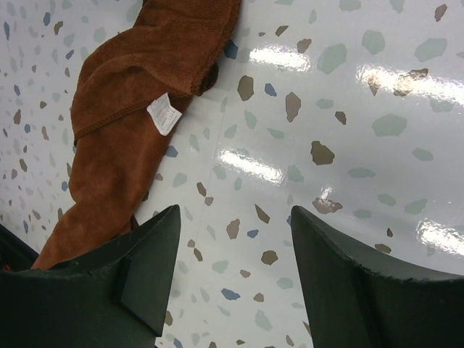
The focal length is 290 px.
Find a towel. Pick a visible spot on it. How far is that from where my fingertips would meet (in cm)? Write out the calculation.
Where the fingertips would meet: pixel (235, 212), depth ≈ 14.9 cm
Towel: pixel (138, 80), depth ≈ 24.3 cm
Ahead = object depth - fingertip depth = 24.3 - 14.9 = 9.4 cm
Right of the fingertips ≈ -8.4 cm
Down from the fingertips ≈ -10.2 cm
Total distance = √(ahead² + right² + down²) = √(9.4² + (-8.4)² + (-10.2)²) = 16.2 cm
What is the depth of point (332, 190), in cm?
20.6
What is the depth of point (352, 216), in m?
0.203
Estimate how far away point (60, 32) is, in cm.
31.4
